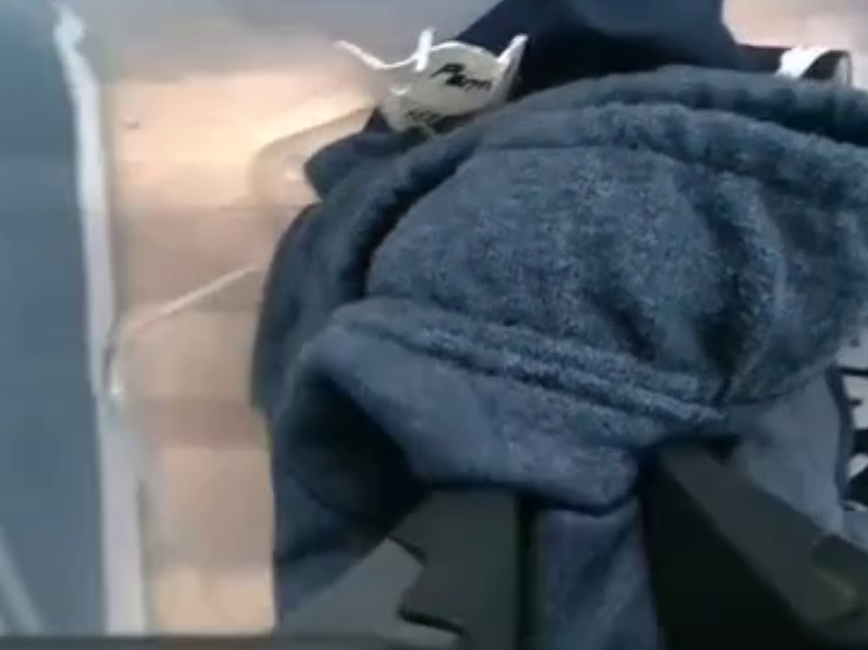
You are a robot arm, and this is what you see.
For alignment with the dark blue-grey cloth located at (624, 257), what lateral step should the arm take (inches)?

right by 0.1

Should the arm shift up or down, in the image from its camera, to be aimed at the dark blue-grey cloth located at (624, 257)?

up

